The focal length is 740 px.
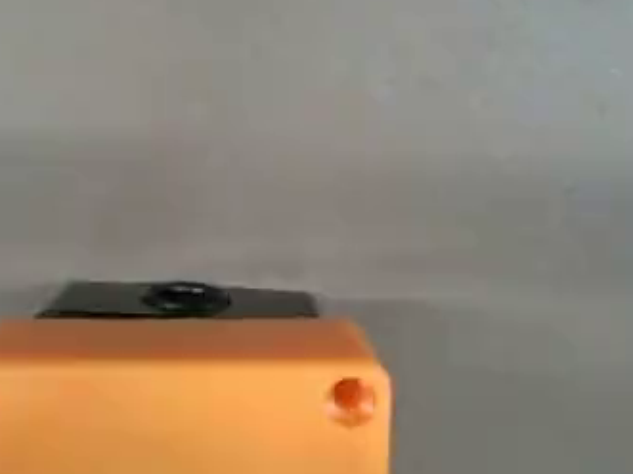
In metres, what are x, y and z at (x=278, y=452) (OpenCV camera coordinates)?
(-0.007, 0.037, 0.125)

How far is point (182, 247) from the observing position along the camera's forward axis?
0.196 meters

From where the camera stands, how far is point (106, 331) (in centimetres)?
14.6

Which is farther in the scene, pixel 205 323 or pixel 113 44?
pixel 113 44

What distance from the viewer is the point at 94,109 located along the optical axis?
18.7 cm

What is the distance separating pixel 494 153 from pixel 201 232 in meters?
0.079

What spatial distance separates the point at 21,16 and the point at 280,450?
0.419ft

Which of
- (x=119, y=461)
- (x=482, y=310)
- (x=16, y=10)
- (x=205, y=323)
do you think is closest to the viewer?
(x=119, y=461)

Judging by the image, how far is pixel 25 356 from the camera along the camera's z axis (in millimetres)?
124

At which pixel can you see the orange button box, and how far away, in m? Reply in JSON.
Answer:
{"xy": [161, 446], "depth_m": 0.122}

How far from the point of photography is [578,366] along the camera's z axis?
21.4 centimetres

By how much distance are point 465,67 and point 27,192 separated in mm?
117

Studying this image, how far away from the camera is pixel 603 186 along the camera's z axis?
207 mm

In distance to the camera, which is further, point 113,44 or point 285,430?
point 113,44

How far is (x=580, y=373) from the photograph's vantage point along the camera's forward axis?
21.4cm

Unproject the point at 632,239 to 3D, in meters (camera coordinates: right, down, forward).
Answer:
(0.083, 0.001, 0.210)

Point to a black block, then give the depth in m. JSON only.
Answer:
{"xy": [176, 301], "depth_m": 0.184}

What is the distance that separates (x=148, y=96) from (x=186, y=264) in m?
0.045

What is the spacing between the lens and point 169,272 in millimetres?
196
